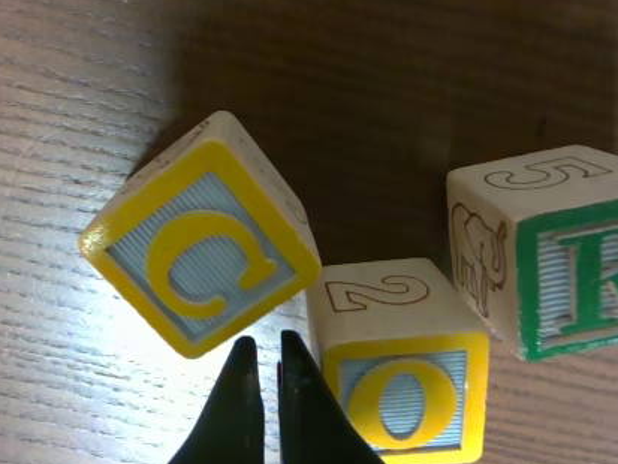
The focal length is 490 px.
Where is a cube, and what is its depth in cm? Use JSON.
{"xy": [576, 222], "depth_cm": 7.7}
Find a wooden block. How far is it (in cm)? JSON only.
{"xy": [400, 337], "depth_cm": 8.5}
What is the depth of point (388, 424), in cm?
9.0
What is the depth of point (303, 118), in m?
0.102
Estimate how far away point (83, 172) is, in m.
0.105
